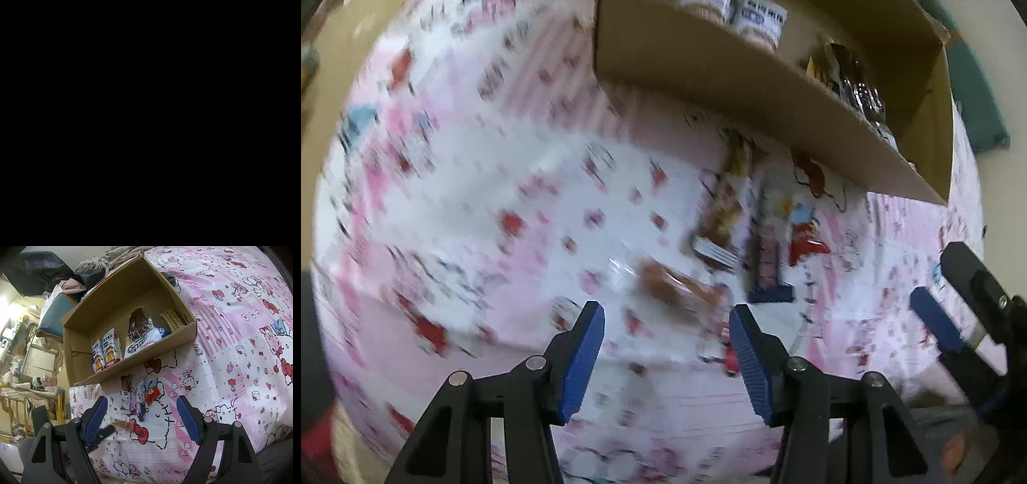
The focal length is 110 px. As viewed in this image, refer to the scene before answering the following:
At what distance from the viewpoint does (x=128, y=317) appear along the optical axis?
0.889 ft

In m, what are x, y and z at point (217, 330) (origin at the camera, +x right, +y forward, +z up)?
(0.138, 0.165, 0.067)

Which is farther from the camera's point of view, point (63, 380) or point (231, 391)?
point (63, 380)

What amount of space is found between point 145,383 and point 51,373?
269.3 centimetres

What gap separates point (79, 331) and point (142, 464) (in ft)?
1.293

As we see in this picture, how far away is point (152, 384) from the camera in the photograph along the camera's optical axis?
22.3 centimetres

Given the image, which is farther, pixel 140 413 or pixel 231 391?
pixel 140 413

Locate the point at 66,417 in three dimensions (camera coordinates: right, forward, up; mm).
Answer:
(-1093, 1255, -717)

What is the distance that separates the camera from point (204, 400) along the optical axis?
6.21 inches

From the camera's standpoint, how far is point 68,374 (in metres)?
0.231

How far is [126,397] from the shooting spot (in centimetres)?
23.4

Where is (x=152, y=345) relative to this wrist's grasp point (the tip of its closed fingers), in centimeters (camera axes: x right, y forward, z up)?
(1.2, 0.8, 6.5)

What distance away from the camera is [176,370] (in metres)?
0.203

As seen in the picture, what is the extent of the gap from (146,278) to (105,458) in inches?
18.19

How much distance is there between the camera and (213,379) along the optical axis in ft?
0.521

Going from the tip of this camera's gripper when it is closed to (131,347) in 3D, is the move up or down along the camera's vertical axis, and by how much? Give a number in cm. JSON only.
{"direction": "up", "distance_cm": 7.3}

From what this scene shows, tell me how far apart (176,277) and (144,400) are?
34.6 cm

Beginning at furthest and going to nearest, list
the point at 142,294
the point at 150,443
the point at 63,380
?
1. the point at 63,380
2. the point at 142,294
3. the point at 150,443

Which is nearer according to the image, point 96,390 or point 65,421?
point 96,390

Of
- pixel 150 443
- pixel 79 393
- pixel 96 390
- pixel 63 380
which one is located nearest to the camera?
pixel 150 443

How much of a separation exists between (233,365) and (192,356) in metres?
0.080

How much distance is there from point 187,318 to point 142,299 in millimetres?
162

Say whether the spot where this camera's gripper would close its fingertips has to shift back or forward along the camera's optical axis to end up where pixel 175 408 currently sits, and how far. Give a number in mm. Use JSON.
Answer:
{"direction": "forward", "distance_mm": 54}

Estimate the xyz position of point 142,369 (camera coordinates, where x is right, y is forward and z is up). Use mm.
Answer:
(1, 247, -3)

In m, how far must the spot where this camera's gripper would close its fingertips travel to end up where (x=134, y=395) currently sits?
0.107

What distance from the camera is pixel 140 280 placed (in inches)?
8.03

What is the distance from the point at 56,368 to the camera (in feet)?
6.609
